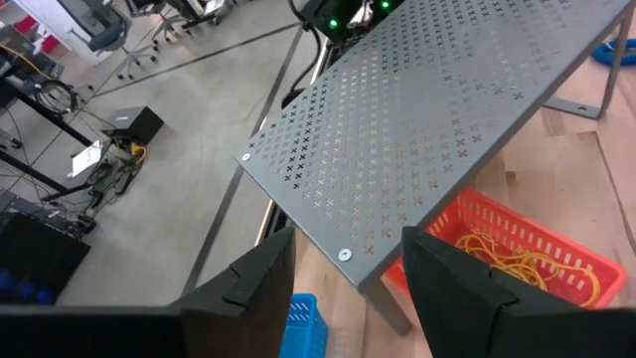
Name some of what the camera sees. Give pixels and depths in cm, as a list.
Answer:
- red-orange bin [517, 249]: 28.1 cm

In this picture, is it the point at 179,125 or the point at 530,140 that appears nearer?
the point at 530,140

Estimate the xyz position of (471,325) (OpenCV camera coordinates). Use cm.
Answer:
(3.2, 3.0, 6.7)

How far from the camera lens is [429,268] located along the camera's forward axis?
8.5 centimetres

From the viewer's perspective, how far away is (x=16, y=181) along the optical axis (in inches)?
135.35

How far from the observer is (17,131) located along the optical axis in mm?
4747

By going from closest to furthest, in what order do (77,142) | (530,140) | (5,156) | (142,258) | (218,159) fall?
1. (530,140)
2. (142,258)
3. (218,159)
4. (5,156)
5. (77,142)

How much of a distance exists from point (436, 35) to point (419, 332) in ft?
0.908

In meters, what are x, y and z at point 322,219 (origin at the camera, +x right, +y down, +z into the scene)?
(0.001, 0.028, 0.240)

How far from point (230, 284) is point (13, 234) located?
2.755 meters

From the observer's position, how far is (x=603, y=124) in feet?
1.070

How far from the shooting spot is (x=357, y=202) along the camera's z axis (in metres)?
0.235

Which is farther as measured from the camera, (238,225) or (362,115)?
(238,225)

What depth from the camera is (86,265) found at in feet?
7.497

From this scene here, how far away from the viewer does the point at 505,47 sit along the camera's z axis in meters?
0.257

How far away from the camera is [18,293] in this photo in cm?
205.6

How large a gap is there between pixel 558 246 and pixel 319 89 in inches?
9.86

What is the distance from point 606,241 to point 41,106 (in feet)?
12.257
